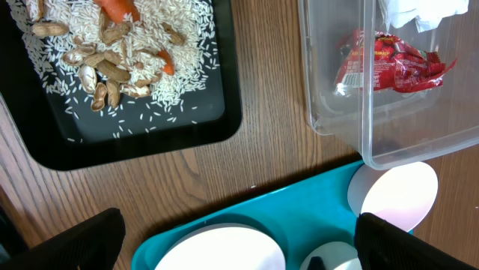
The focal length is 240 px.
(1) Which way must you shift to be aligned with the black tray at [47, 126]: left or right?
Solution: Hmm, left.
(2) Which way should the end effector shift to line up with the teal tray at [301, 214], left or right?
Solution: Right, as far as I can tell.
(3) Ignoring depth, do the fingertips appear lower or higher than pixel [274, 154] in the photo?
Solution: In the photo, the fingertips appear lower than pixel [274, 154].
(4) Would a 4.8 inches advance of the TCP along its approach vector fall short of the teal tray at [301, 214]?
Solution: yep
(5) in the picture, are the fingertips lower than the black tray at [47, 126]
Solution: Yep.
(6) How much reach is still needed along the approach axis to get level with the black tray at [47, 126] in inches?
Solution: 5.3 inches from the fingertips.
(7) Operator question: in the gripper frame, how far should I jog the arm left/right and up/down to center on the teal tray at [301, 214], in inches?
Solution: The gripper should go 3.4 inches to the right and 7.1 inches down.
